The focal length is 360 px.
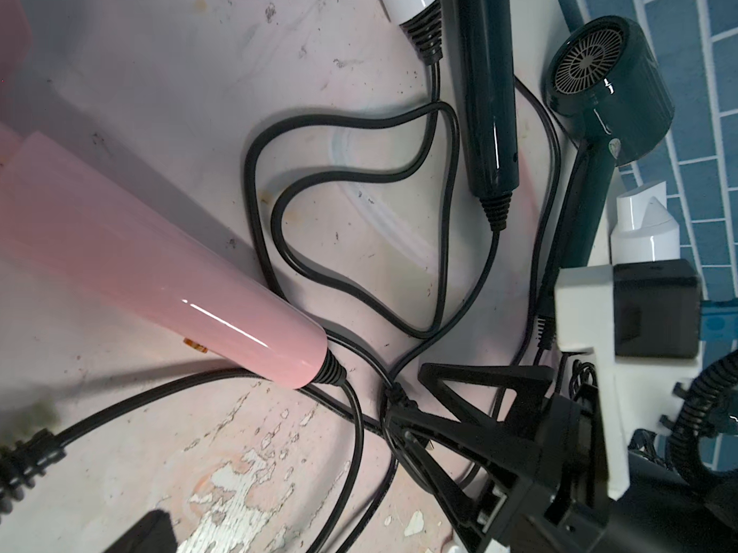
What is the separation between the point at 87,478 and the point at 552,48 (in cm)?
45.6

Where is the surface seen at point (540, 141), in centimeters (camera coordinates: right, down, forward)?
(16.0, -11.6, 36.1)

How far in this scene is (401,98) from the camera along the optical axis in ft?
0.777

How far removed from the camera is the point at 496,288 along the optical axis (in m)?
0.318

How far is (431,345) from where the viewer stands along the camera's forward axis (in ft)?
0.857

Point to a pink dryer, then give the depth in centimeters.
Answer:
[154, 277], 11.5 centimeters

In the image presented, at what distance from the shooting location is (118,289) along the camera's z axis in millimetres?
111

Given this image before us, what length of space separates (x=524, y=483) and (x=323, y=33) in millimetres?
230

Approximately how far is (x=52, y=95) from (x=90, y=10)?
1.31 inches

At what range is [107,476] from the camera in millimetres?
129

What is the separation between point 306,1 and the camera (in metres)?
0.191

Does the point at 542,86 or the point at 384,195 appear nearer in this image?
the point at 384,195

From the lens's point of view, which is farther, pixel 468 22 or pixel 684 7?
pixel 684 7

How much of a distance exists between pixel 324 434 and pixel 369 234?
0.113m

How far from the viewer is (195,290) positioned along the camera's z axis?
0.405 ft

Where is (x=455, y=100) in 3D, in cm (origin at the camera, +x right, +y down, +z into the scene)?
(6.0, -11.5, 27.0)

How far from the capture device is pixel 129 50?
0.454 feet

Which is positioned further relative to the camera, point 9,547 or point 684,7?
point 684,7
